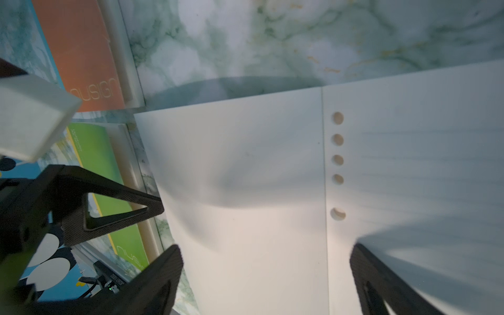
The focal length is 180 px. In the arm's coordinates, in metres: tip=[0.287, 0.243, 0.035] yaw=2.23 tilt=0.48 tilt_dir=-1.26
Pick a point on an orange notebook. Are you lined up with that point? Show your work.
Orange notebook: at (71, 20)
Spot straight below the gripper: (276, 225)
Gap right in the image ≈ -0.194 m
Gap up in the image ≈ 0.134 m
Image right, in the arm's axes = (cos(yaw), sin(yaw)) = (cos(2.23), sin(2.23)) = (-0.612, 0.790)
Image up, in the arm's axes = (-sin(yaw), cos(yaw)) = (-0.790, -0.612)
Move = gap right × image right + gap up × image up = -0.194 × (-0.612, 0.790) + 0.134 × (-0.790, -0.612) = (0.013, -0.235) m
Target = tip + move = (0.287, 0.243) + (0.013, -0.235) = (0.300, 0.008) m
Distance to move = √(0.013² + (-0.235)²) = 0.235 m
Lined up (within 0.02 m)? 0.235 ≥ 0.02, so no
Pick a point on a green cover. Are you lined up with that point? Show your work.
Green cover: at (90, 137)
Spot straight below the gripper: (276, 225)
Gap right in the image ≈ -0.236 m
Gap up in the image ≈ 0.032 m
Image right, in the arm's axes = (cos(yaw), sin(yaw)) = (cos(2.23), sin(2.23)) = (-0.612, 0.790)
Image up, in the arm's axes = (-sin(yaw), cos(yaw)) = (-0.790, -0.612)
Move = gap right × image right + gap up × image up = -0.236 × (-0.612, 0.790) + 0.032 × (-0.790, -0.612) = (0.119, -0.206) m
Target = tip + move = (0.287, 0.243) + (0.119, -0.206) = (0.406, 0.037) m
Distance to move = √(0.119² + (-0.206)²) = 0.238 m
Lined up (within 0.02 m)? 0.238 ≥ 0.02, so no
